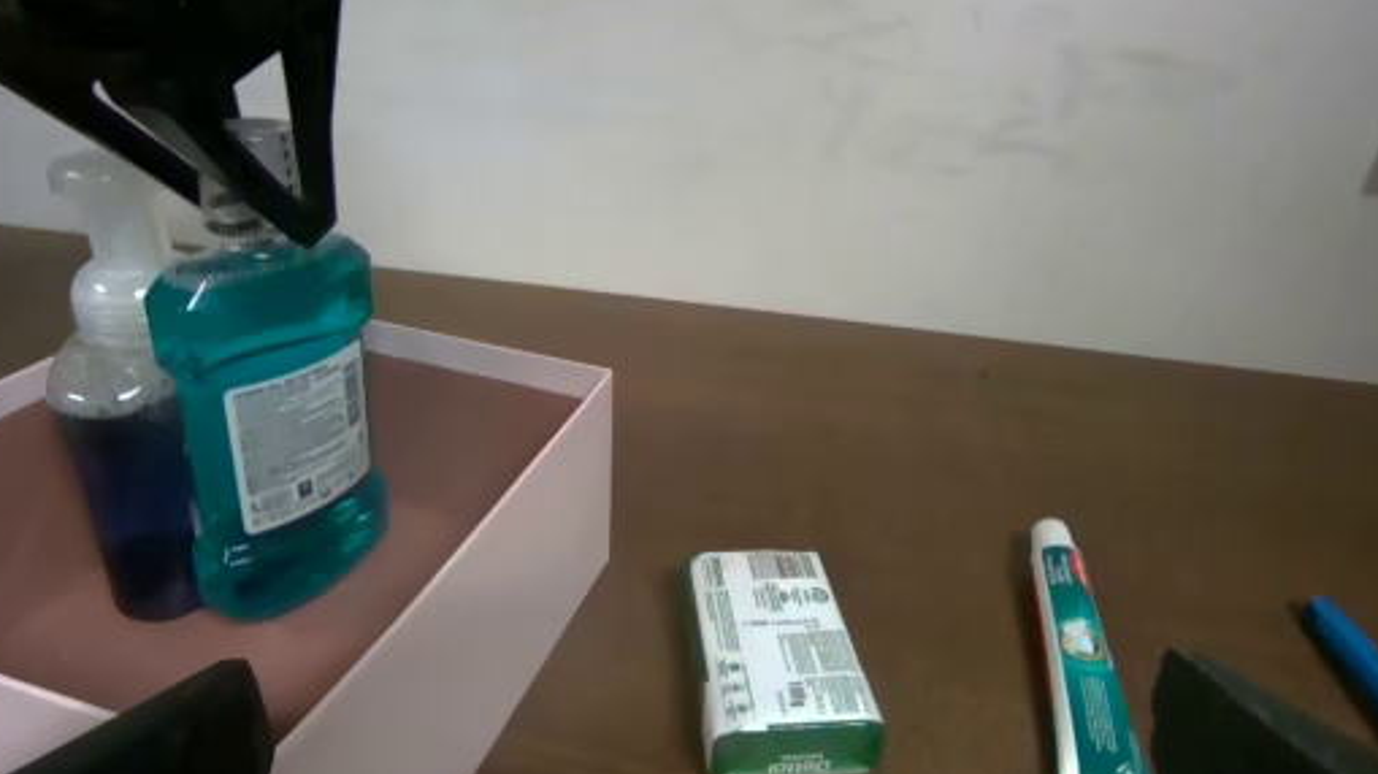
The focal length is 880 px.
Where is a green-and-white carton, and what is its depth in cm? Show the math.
Position in the image: (789, 702)
Endpoints: (702, 671), (856, 656)
Span in pixels = √((856 - 702)² + (671 - 656)²) = 155 px
Real span ≈ 5.3 cm
Distance = focal length · real span / span in pixels = 880 · 5.3 / 155 = 30.1 cm
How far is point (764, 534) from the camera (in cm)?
40.5
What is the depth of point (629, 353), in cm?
56.1
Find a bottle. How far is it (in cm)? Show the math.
Position in the image: (258, 307)
Endpoints: (184, 402), (365, 390)
Span in pixels = √((365 - 184)² + (402 - 390)²) = 181 px
Real span ≈ 5.7 cm
Distance = focal length · real span / span in pixels = 880 · 5.7 / 181 = 27.7 cm
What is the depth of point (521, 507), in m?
0.271
